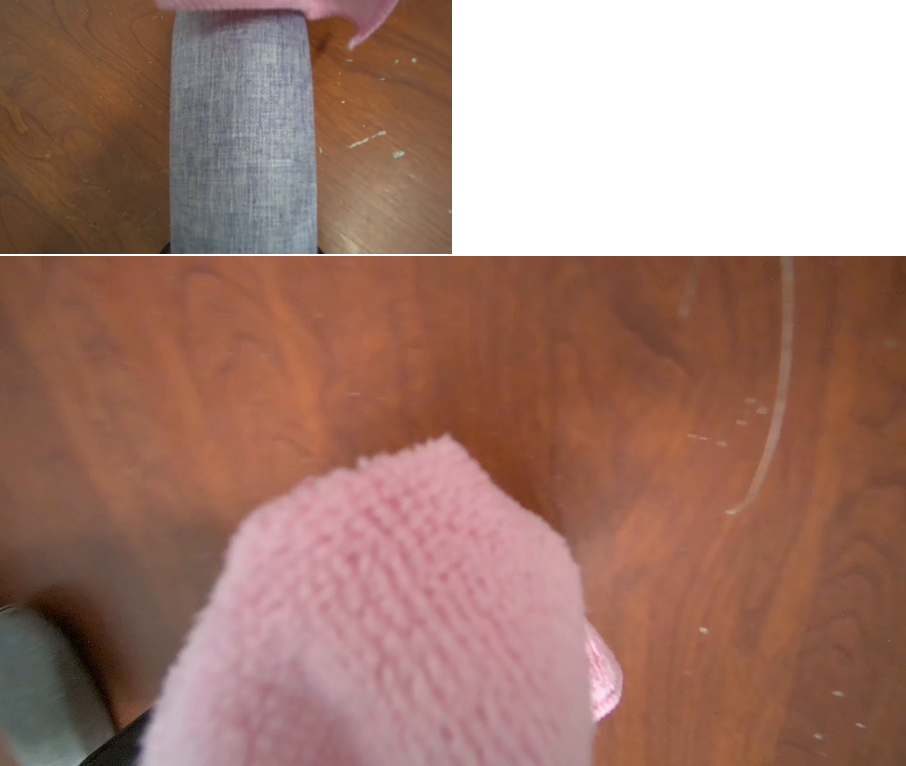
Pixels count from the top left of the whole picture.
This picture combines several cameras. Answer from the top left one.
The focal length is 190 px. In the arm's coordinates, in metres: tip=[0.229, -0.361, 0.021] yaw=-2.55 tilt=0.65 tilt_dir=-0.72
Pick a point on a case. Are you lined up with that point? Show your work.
Case: at (242, 153)
Where the gripper would land if lowered straight down: (245, 238)
Gap right in the image ≈ 0.007 m
Gap up in the image ≈ 0.040 m
Image right, in the arm's axes = (cos(yaw), sin(yaw)) = (cos(-2.55), sin(-2.55)) = (-0.830, -0.558)
Image up, in the arm's axes = (-sin(yaw), cos(yaw)) = (0.558, -0.830)
Move = gap right × image right + gap up × image up = 0.007 × (-0.830, -0.558) + 0.040 × (0.558, -0.830) = (0.017, -0.037) m
Goal = tip + move = (0.229, -0.361) + (0.017, -0.037) = (0.246, -0.398) m
Distance to move = √(0.017² + (-0.037)²) = 0.041 m
Lined up (within 0.02 m)? 0.041 ≥ 0.02, so no
